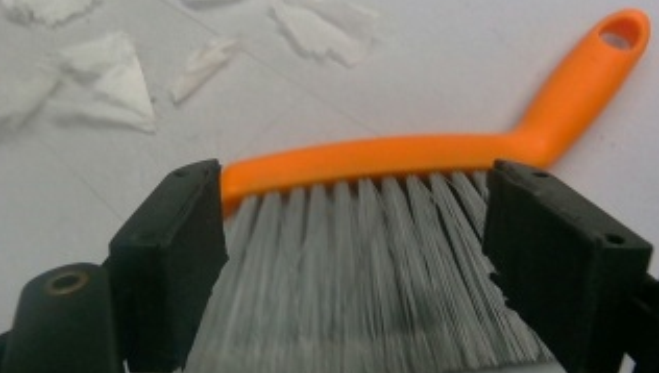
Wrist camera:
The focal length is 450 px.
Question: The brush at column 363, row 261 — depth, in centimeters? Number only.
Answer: 13.6

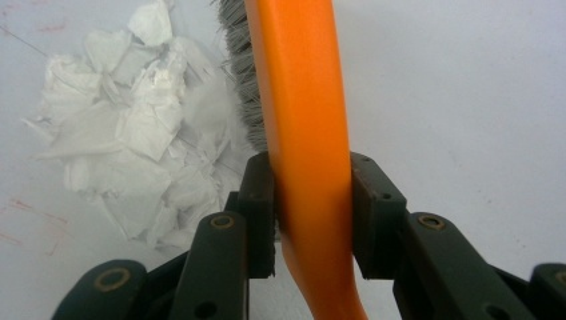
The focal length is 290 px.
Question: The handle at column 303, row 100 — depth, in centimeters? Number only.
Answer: 8.0

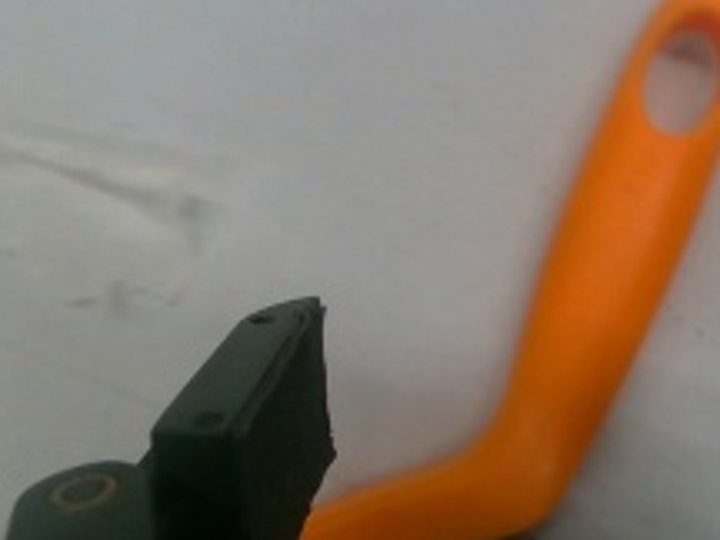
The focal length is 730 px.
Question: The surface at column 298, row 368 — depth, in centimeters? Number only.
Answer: 9.1

